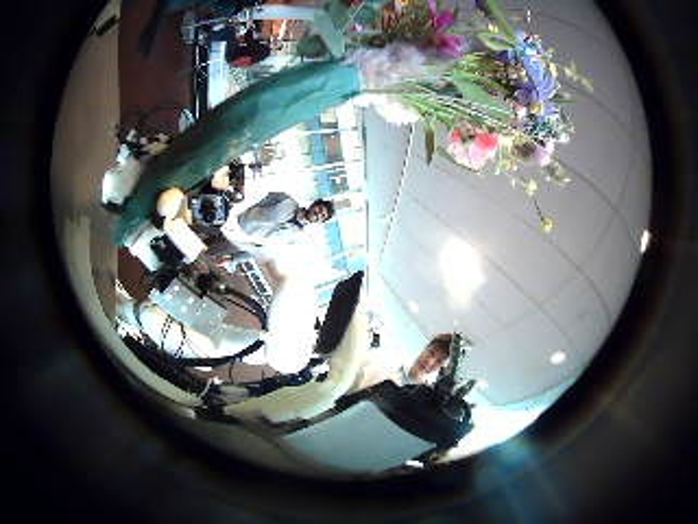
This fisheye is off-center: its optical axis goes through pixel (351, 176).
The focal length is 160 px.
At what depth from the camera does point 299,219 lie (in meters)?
1.25
